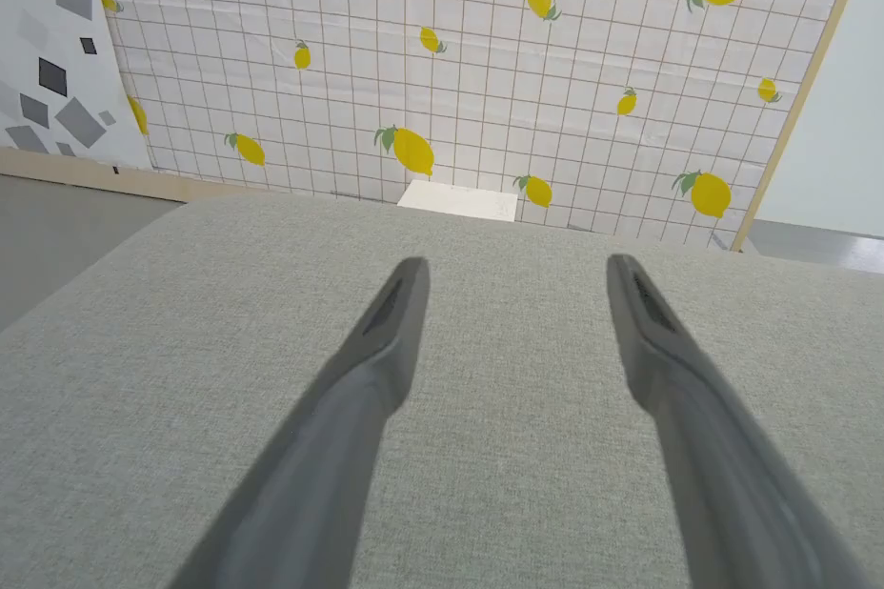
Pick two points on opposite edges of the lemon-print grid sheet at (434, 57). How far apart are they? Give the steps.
Physical size ≈ 123.5 cm
Edges: (108, 14), (790, 104)
Size in pixels = √((790 − 108)² + (104 − 14)²) = 688 px
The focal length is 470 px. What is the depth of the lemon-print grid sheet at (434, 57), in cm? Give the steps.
Depth = focal length × physical size ÷ size in pixels = 470 × 123.5 ÷ 688 = 84.4 cm
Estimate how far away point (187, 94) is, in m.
0.904
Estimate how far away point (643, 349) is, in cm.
9.4
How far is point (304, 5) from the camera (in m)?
0.797
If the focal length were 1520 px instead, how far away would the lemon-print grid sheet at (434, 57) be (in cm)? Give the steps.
Depth = focal length × physical size ÷ size in pixels = 1520 × 123.5 ÷ 688 = 272.8 cm
